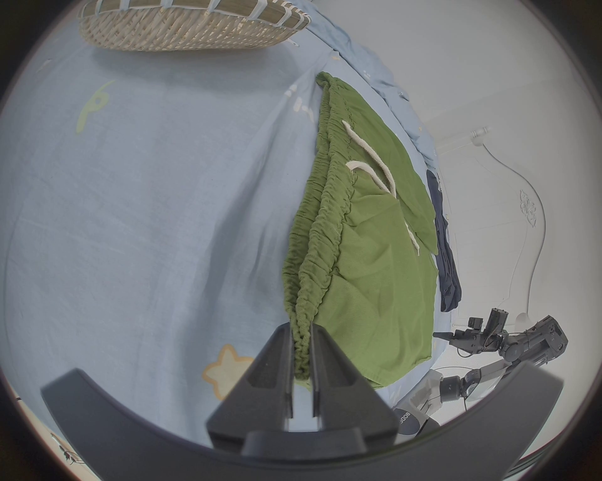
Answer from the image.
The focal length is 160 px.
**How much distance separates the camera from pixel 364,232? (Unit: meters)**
roughly 0.136 m

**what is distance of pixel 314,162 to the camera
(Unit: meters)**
roughly 0.135 m

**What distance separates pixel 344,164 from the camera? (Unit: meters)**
roughly 0.131 m

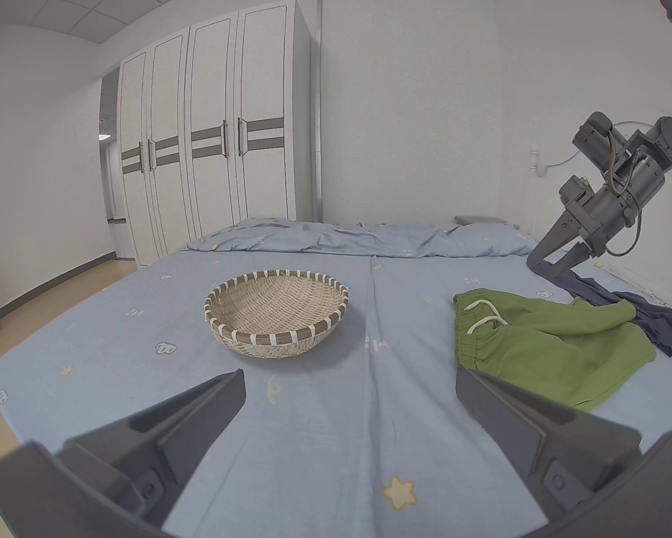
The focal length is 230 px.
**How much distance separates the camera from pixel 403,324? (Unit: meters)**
roughly 0.456 m

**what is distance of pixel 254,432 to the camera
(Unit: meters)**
roughly 0.248 m

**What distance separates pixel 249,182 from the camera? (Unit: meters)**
roughly 1.375 m

